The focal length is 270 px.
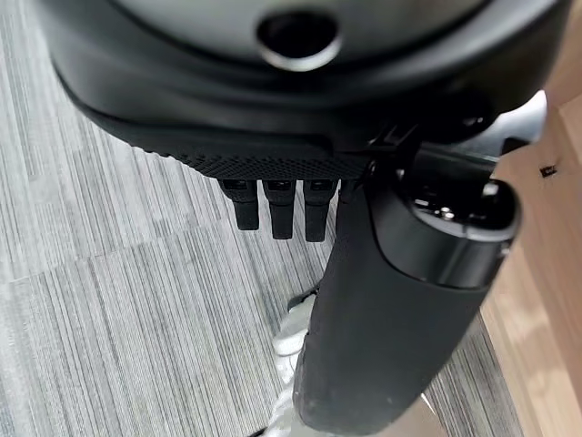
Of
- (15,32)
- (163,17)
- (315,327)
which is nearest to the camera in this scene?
(163,17)

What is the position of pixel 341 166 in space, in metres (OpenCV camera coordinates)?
(0.010, -0.017, 0.075)

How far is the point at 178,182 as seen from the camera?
69.9cm

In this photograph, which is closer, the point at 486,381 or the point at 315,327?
the point at 315,327

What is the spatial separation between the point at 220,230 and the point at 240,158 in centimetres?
64.6

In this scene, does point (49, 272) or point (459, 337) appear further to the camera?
point (49, 272)

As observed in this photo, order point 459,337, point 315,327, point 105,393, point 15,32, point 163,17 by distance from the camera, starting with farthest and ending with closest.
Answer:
point 15,32 > point 105,393 > point 315,327 > point 459,337 > point 163,17

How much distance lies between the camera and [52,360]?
0.61 metres

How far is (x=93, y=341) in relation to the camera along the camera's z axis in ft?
2.05

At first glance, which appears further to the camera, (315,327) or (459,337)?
(315,327)

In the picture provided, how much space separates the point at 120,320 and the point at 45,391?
20.9 cm

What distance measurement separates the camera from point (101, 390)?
24.12 inches

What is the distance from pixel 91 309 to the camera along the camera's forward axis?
0.64 metres

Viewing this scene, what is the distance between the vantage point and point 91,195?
2.221 ft

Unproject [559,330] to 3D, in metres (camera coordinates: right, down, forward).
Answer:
(0.584, 0.232, 0.628)

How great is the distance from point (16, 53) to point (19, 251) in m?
0.55

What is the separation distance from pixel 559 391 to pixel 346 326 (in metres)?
0.85

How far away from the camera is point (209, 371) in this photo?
640mm

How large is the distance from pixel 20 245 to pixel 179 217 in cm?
36.2

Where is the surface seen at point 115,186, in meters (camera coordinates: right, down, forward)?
(-0.464, -0.105, 0.685)

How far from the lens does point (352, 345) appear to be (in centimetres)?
7.7

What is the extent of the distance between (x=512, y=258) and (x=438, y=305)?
2.437ft

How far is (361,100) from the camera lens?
0.166 feet
